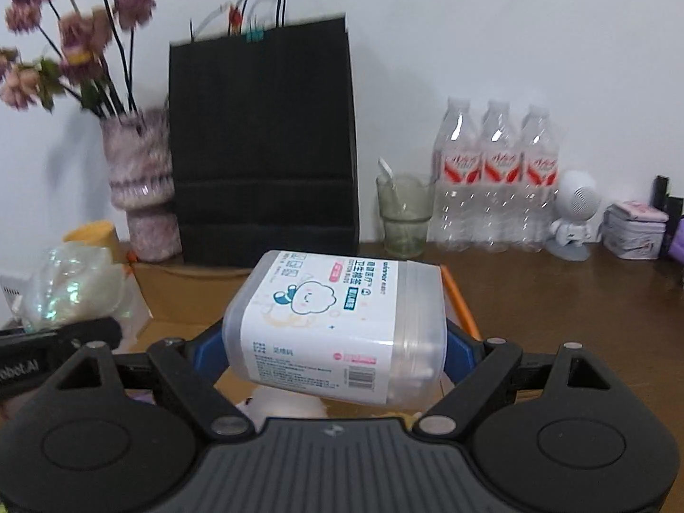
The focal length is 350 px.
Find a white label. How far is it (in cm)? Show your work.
Pixel: (317, 331)
Edges: (243, 316), (394, 333)
Apparent size = √((394 - 243)² + (333 - 316)²) = 152 px
True size ≈ 4.8 cm
Depth = focal length · true size / apparent size = 350 · 4.8 / 152 = 11.1 cm
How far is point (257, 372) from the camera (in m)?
0.11
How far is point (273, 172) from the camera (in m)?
0.44
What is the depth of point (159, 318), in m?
0.36
